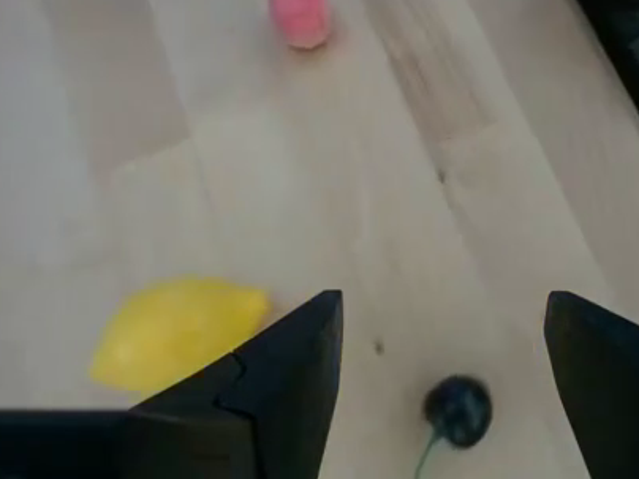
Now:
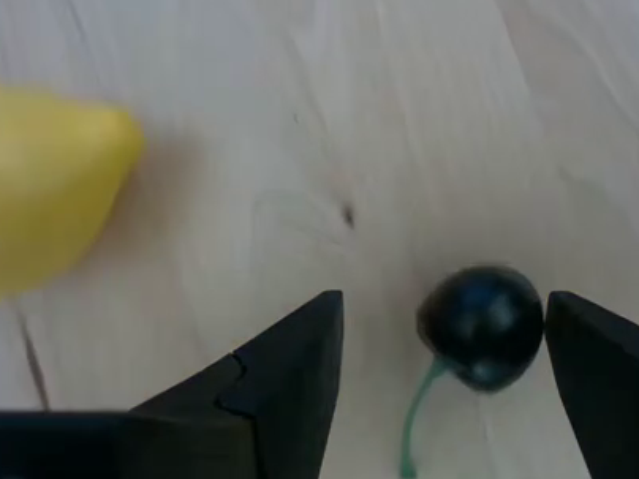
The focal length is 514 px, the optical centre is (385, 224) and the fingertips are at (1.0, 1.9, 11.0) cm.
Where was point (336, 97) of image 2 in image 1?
[371, 278]
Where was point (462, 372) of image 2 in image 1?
[448, 435]
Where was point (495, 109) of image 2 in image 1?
[458, 282]
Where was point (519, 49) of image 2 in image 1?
[468, 248]
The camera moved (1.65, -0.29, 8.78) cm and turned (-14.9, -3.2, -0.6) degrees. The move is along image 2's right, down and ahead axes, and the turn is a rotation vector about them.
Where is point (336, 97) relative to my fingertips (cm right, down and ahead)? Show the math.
Match in image 1: (371, 278)
Lens distortion: small
Corrected for the turn = (371, 278) rotated by (14.9, 3.2, 0.6) degrees = (400, 143)
Disparity in x = 400 - 336 = 64 px
Pixels from centre = 400 - 385 = 15 px
Depth = (focal length × move right - pixels from centre × move ahead) / disparity = (514 × 1.65 - 15 × 8.78) / 64 = (848.1 - 131.7) / 64 = 716.4 / 64 = 11.2 cm
Right of the camera = (x - centre x) × depth / focal length = (336 - 385) × 11.2 / 514 = -1.1 cm
Down from the camera = (y - centre y) × depth / focal length = (97 - 224) × 11.2 / 514 = -2.8 cm
From the fingertips = (right, down, depth) - fingertips = (-1.1, -2.8, 11.2) - (1.0, 1.9, 11.0) = (-2.1, -4.7, 0.2) cm
Between the fingers? no
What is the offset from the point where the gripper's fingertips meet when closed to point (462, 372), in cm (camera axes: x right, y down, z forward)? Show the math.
Match in image 1: (448, 435)
Lens distortion: small
Corrected for the turn = (448, 435) rotated by (14.9, 3.2, 0.6) degrees = (471, 293)
Disparity in y = 293 - 372 = -79 px
Pixels from centre = 293 - 224 = 69 px
Depth = (focal length × move down - pixels from centre × move ahead) / disparity = (514 × (-0.29) - 69 × 8.78) / (-79) = (-149.06 - 605.82) / (-79) = -754.88 / (-79) = 9.6 cm
Right of the camera = (x - centre x) × depth / focal length = (462 - 385) × 9.6 / 514 = 1.4 cm
Down from the camera = (y - centre y) × depth / focal length = (372 - 224) × 9.6 / 514 = 2.8 cm
From the fingertips = (right, down, depth) - fingertips = (1.4, 2.8, 9.6) - (1.0, 1.9, 11.0) = (0.4, 0.9, -1.4) cm
Between the fingers? yes
